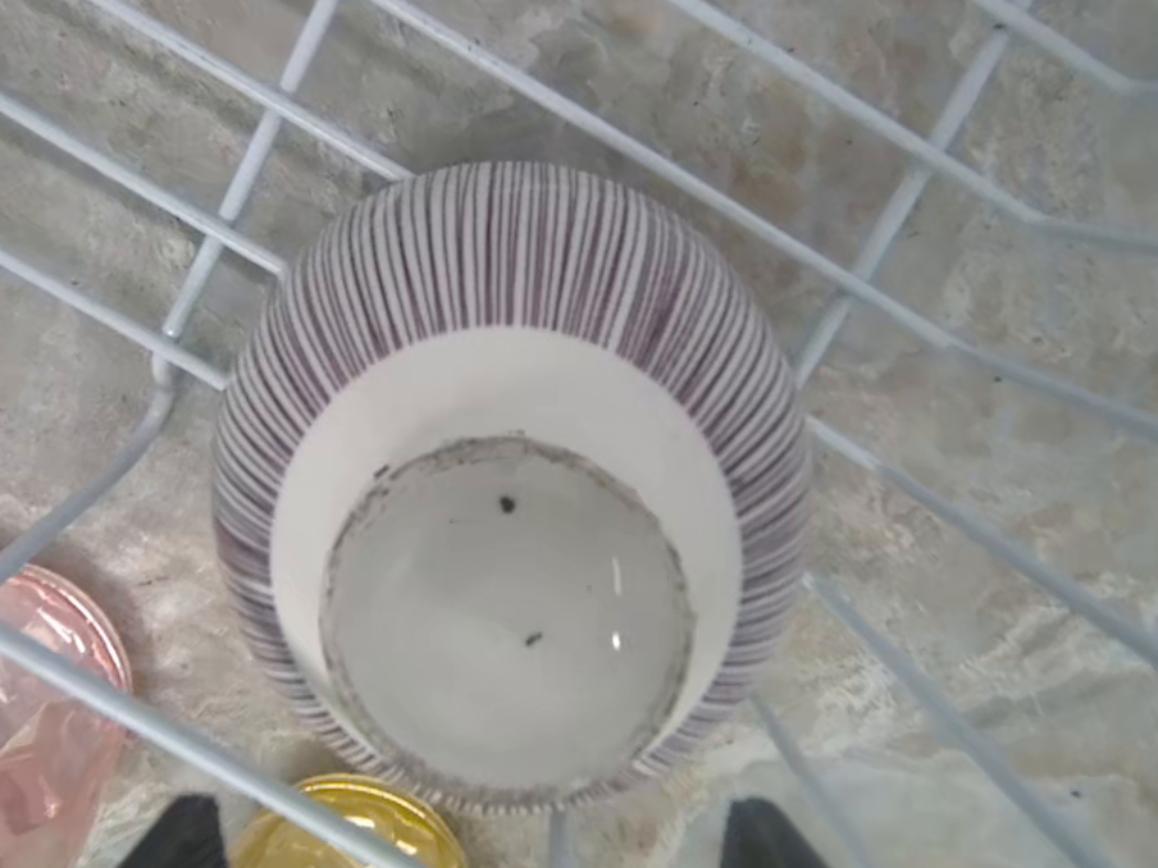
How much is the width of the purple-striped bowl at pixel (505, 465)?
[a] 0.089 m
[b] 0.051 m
a
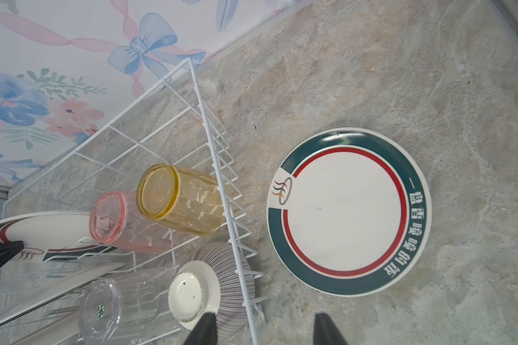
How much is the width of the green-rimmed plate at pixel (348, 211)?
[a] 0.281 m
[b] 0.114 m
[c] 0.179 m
c
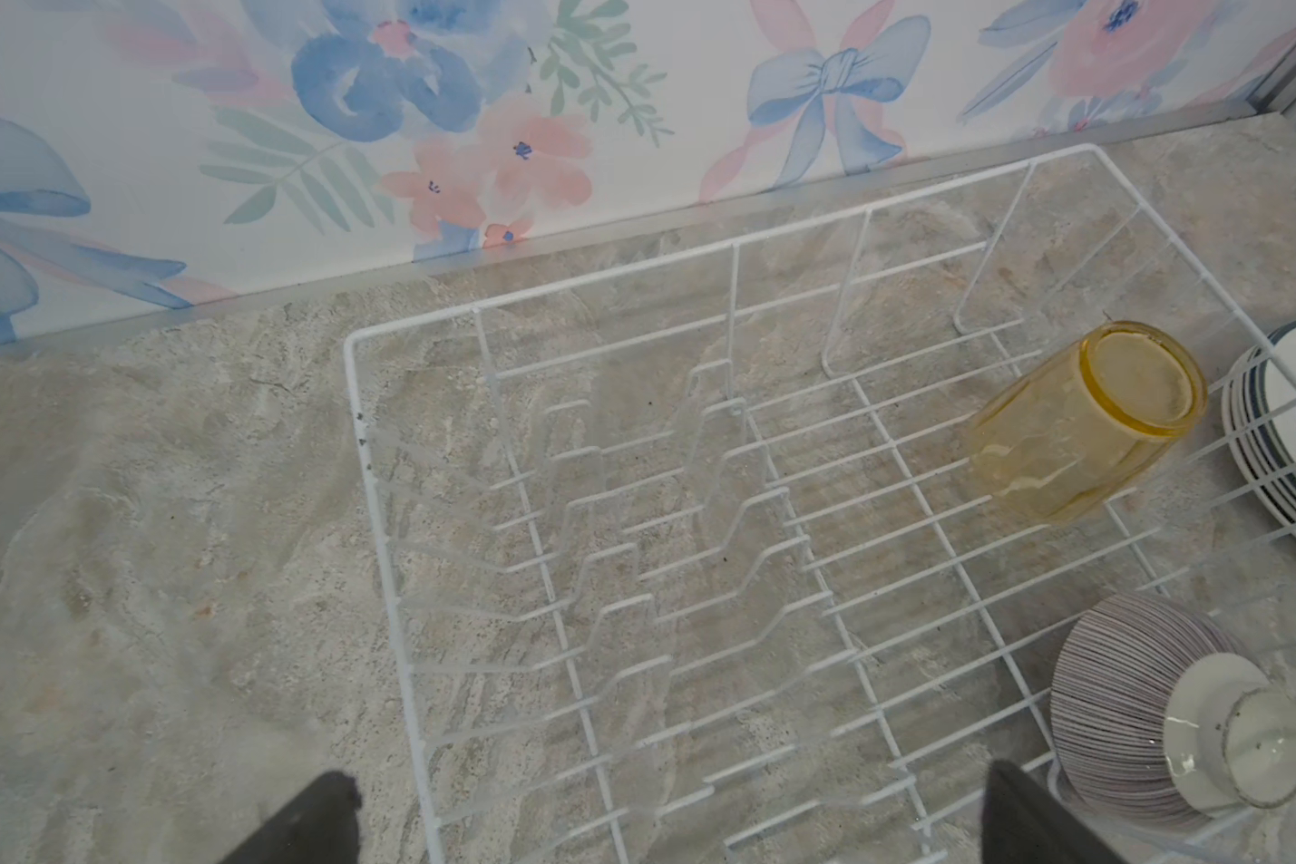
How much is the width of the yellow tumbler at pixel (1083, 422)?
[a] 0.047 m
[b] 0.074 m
b
